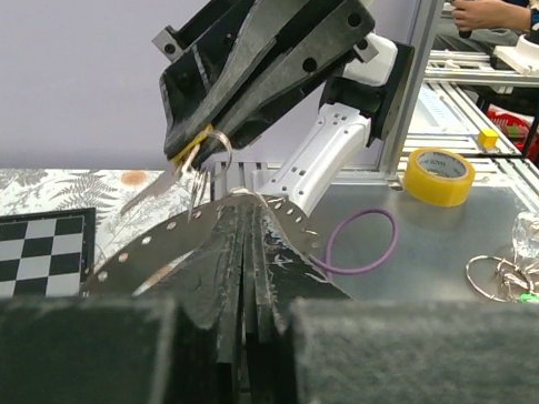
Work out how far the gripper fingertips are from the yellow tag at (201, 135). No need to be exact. around 5 cm
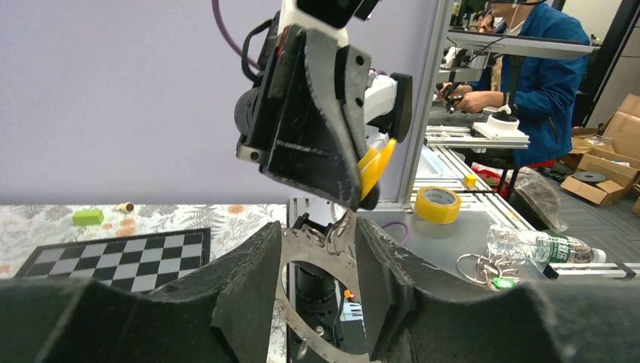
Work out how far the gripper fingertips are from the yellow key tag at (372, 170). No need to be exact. around 4 cm
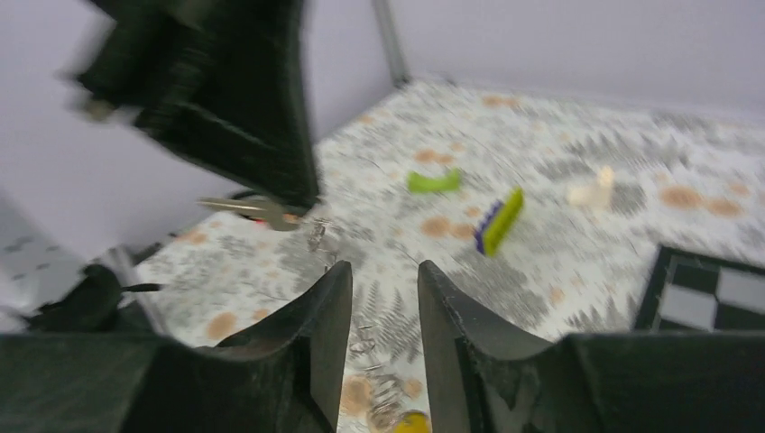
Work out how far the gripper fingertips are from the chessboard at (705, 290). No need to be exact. around 34 cm
